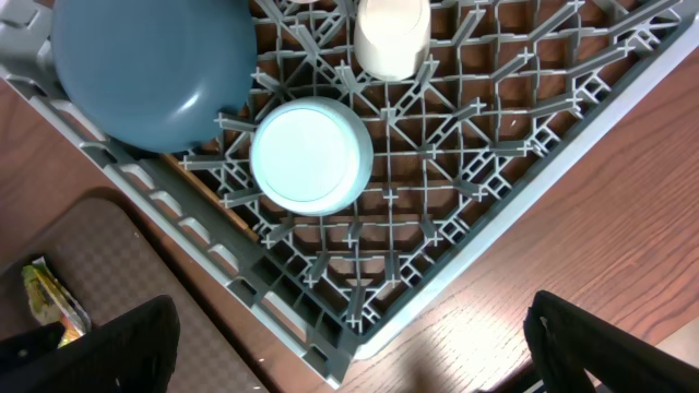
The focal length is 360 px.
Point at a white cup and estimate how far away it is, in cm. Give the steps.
Location: (391, 28)
Edges: (354, 40), (428, 40)
Apparent span = 428 − 354 = 74 px
Real span ≈ 6.3 cm
Depth = focal length × real span ÷ apparent span = 360 × 6.3 ÷ 74 = 30.6 cm
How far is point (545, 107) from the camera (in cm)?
35.2
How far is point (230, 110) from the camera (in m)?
0.341
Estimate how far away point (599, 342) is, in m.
0.069
